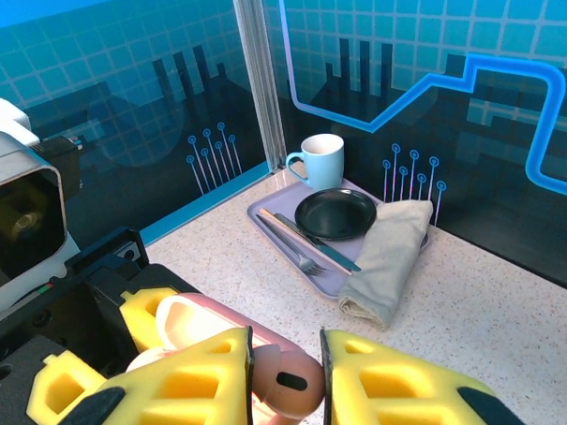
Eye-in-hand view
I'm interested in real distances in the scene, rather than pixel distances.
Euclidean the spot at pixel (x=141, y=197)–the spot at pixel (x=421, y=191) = 55 cm.
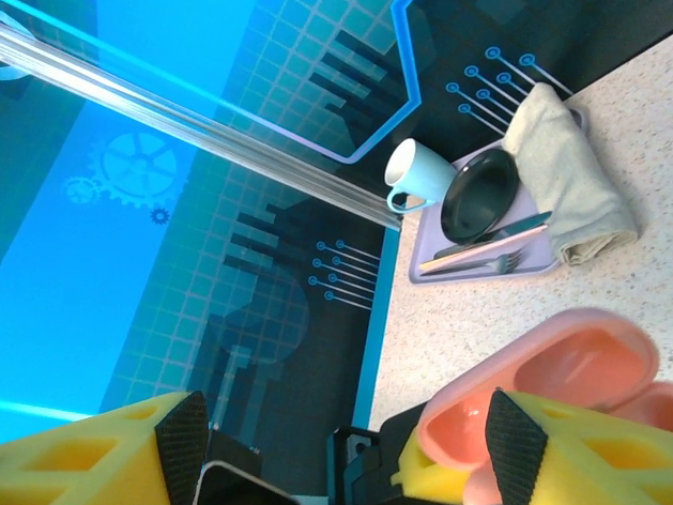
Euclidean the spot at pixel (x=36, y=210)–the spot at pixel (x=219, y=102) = 33 cm.
